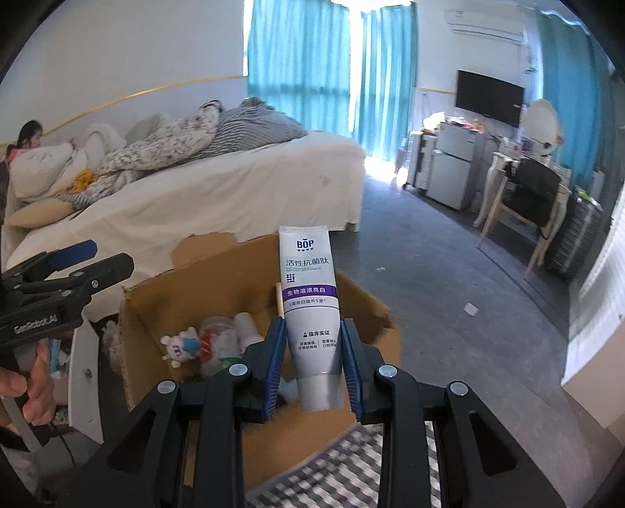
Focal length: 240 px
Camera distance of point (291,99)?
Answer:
2.35 m
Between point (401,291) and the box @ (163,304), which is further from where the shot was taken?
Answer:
point (401,291)
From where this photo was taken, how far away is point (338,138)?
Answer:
1.27 m
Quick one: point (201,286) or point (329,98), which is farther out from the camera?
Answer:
point (329,98)
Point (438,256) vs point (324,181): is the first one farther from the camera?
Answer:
yep
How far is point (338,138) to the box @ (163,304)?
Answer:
1.30 m
